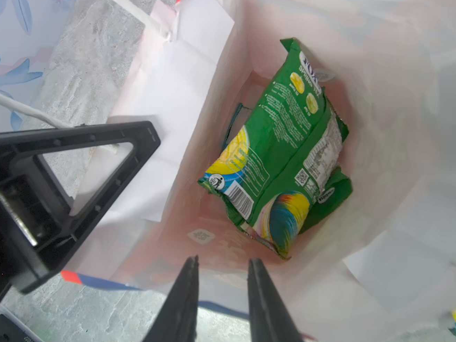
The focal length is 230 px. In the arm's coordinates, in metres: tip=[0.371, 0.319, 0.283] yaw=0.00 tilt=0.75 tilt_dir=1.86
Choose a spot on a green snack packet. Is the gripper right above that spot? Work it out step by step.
Green snack packet: pixel (282, 153)
Where the gripper would land: (220, 271)
Error right in the picture ≈ 0.028 m
Error up in the picture ≈ 0.063 m
Picture right, in the arm's axes = (cos(yaw), sin(yaw)) = (cos(0.00), sin(0.00)) = (1.000, 0.000)
Picture up, in the arm's axes = (-sin(yaw), cos(yaw)) = (0.000, 1.000)
Move = error right · picture right + error up · picture up = 0.028 · (1.000, 0.000) + 0.063 · (0.000, 1.000) = (0.028, 0.063) m
Goal = tip + move = (0.371, 0.319) + (0.028, 0.063) = (0.399, 0.382) m
Length of the move = √(0.028² + 0.063²) = 0.069 m
Lined up (within 0.02 m)? 0.069 ≥ 0.02, so no
